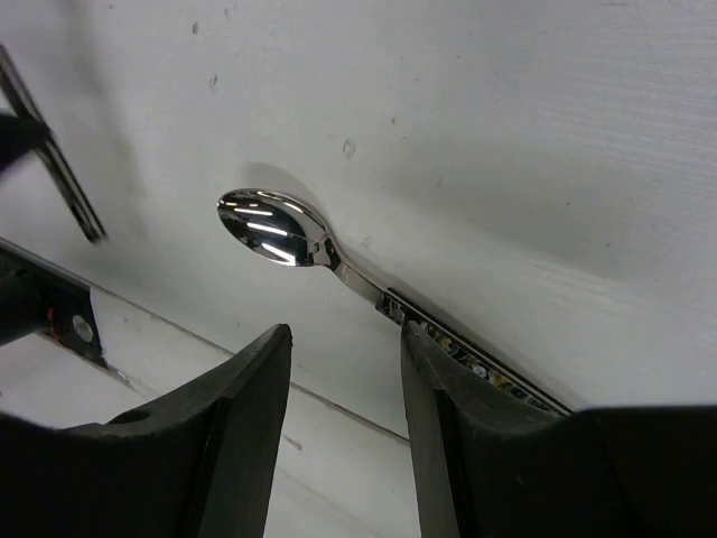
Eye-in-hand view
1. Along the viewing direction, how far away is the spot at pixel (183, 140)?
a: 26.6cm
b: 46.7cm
a
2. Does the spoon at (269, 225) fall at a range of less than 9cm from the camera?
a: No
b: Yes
a
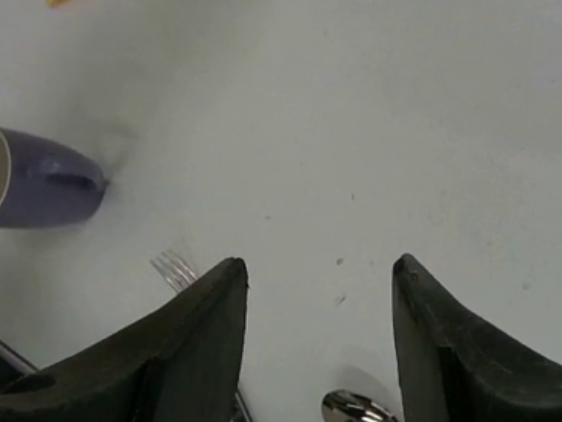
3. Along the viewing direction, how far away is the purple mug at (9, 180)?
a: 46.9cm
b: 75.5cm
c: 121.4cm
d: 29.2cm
a
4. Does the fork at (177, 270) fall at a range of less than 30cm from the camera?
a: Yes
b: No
b
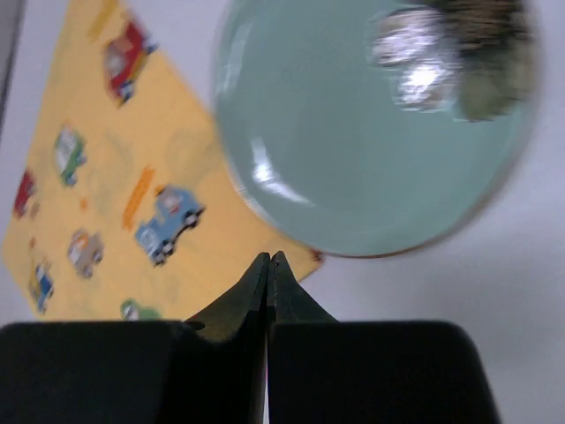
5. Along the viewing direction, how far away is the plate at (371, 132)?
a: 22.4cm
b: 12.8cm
a
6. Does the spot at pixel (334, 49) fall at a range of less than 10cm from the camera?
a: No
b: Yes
a
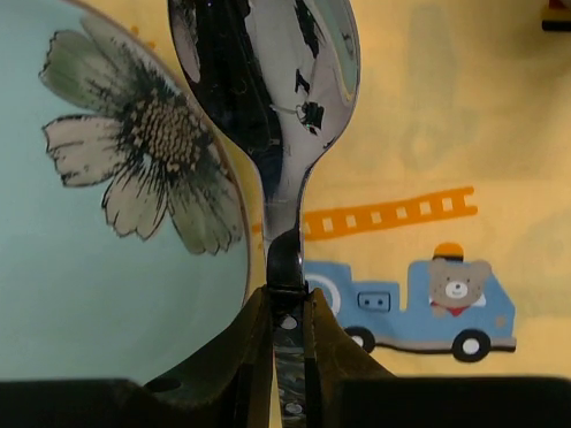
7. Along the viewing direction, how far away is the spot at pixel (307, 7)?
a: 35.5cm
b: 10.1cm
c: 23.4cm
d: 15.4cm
b
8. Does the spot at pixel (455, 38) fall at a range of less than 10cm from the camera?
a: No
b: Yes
a
